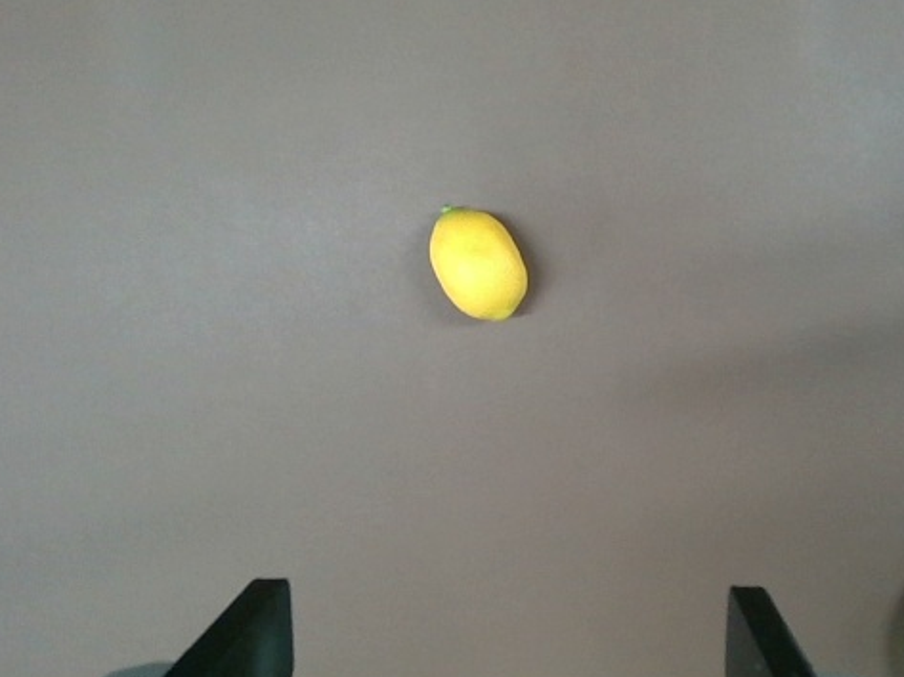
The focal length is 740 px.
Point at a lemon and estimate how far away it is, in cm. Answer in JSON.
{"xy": [476, 257], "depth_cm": 52.5}
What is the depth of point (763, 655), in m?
0.122
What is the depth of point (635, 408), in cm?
59.8
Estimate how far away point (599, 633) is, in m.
0.621
